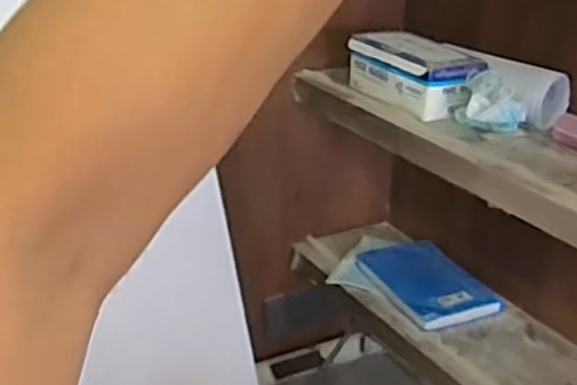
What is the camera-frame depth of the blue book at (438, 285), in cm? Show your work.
Edge pixels: (356, 256), (504, 307)
Real span parallel to the image plane ≈ 24.1 cm
Span in the image = √((504 - 356)² + (307 - 256)²) = 157 px
Focal length ≈ 740 px
Distance = focal length × real span / span in the image = 740 × 24.1 / 157 = 113.6 cm
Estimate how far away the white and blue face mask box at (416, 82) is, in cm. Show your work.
Edge pixels: (348, 49), (467, 95)
Real span parallel to the image plane ≈ 17.6 cm
Span in the image = √((467 - 348)² + (95 - 49)²) = 128 px
Distance = focal length × real span / span in the image = 740 × 17.6 / 128 = 101.8 cm
